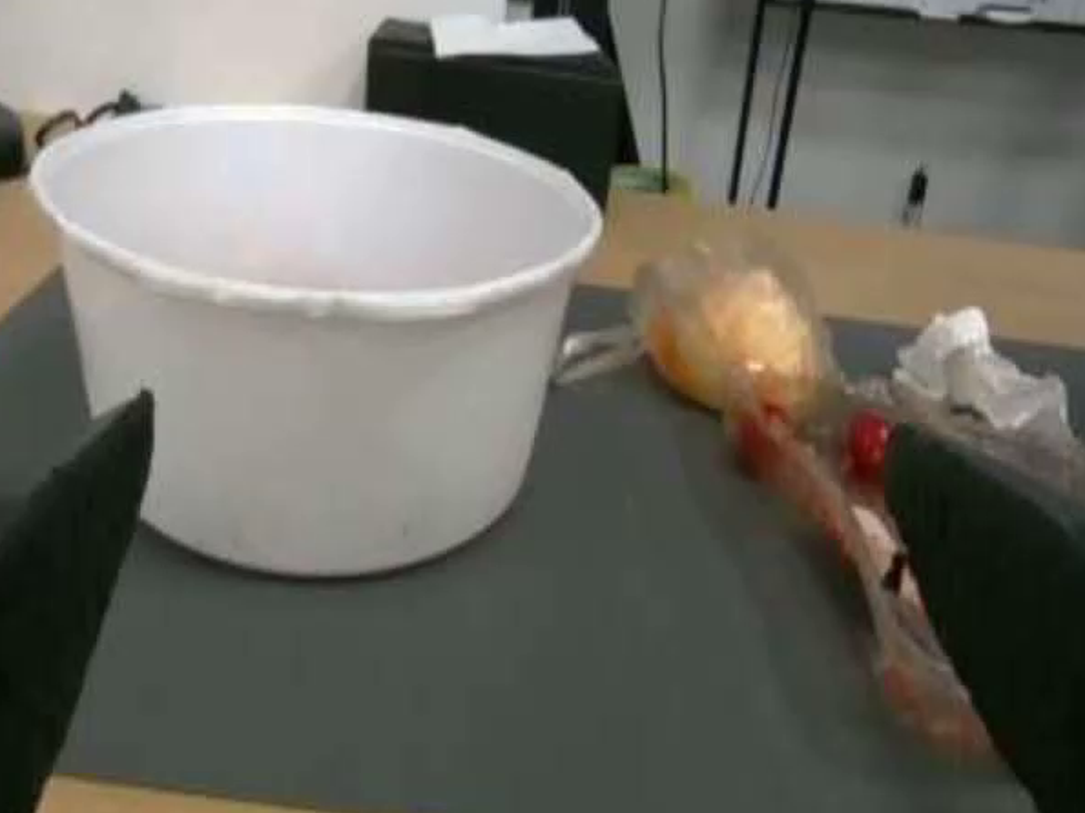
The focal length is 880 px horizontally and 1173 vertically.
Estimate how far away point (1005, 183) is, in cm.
293.2
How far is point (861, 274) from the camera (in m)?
0.692
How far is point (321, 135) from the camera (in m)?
0.460
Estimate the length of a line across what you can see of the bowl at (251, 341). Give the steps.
Real span ≈ 17.4 cm
Edge pixels: (77, 341), (558, 341)
Span in pixels = 558 − 77 = 481 px
